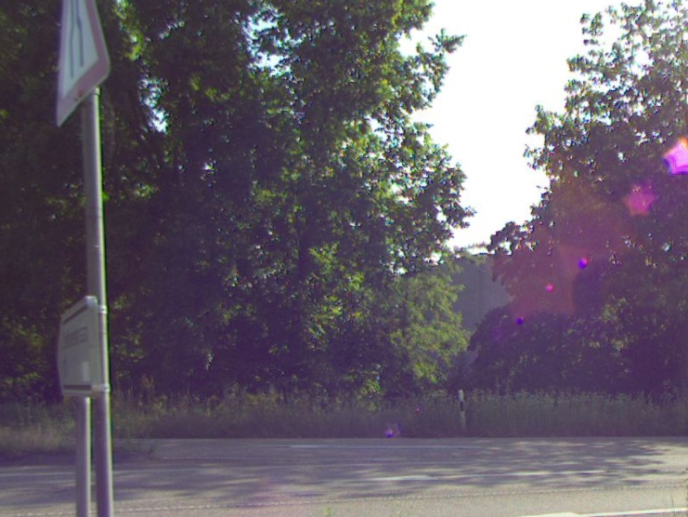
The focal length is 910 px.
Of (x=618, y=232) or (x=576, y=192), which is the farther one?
(x=618, y=232)

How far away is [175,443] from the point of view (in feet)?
52.6

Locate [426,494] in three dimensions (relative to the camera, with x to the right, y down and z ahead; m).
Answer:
(0.94, 2.57, 10.20)

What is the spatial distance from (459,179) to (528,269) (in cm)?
439

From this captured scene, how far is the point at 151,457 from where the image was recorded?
43.5 ft

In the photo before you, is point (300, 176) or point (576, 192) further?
point (576, 192)

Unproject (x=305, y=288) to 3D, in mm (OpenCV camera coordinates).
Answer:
(-1130, 930, 28680)

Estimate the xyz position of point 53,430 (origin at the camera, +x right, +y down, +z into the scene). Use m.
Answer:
(-4.41, 2.54, 14.39)

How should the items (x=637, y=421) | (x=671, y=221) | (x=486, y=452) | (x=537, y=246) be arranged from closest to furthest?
(x=486, y=452) < (x=637, y=421) < (x=671, y=221) < (x=537, y=246)

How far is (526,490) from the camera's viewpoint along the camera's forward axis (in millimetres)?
10469

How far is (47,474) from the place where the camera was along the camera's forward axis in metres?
11.4

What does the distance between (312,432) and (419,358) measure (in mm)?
17536

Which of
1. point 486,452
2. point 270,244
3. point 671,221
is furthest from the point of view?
point 270,244

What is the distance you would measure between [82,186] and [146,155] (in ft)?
9.02

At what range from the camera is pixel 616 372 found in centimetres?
3189

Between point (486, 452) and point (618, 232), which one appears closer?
point (486, 452)

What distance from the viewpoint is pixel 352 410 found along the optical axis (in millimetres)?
20854

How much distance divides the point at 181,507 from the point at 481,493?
336 cm

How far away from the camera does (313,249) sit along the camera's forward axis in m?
28.4

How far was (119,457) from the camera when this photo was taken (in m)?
13.3

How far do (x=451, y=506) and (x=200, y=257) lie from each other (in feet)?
55.4

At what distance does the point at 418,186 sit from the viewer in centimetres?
2689

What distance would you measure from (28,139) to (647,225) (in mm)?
17076
